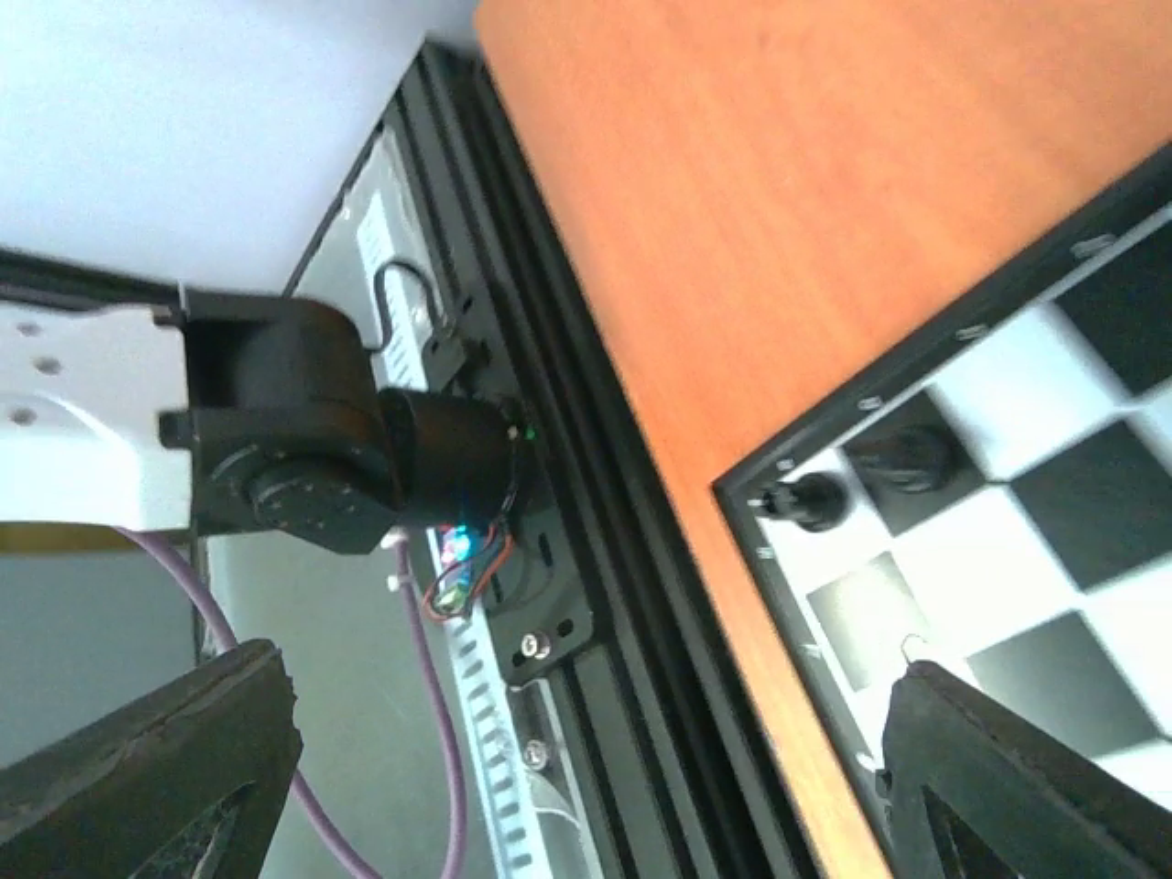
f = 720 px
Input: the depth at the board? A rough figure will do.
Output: About 7 inches
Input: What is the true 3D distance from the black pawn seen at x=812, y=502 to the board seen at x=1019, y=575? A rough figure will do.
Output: About 2 inches
